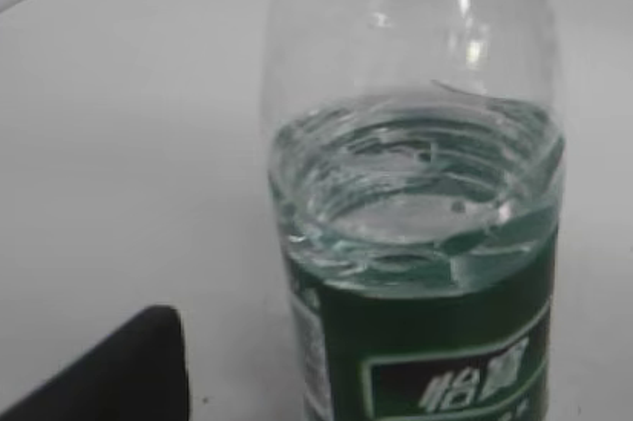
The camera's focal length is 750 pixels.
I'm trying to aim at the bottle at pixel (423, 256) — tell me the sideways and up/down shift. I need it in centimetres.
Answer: Shift 0.1 cm to the left and 1.2 cm up.
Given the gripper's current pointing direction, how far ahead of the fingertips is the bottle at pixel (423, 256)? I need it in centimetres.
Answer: Around 1.2 cm to go.
